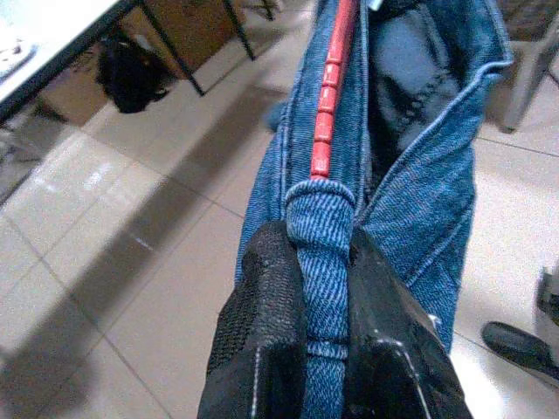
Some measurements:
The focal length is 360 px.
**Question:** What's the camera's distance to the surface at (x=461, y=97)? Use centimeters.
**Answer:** approx. 11.5 centimetres

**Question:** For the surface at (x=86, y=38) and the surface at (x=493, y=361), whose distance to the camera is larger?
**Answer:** the surface at (x=493, y=361)

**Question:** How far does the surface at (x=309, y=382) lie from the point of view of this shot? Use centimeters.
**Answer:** approx. 6.4 centimetres

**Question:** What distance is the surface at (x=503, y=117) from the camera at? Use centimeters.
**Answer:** approx. 100.3 centimetres

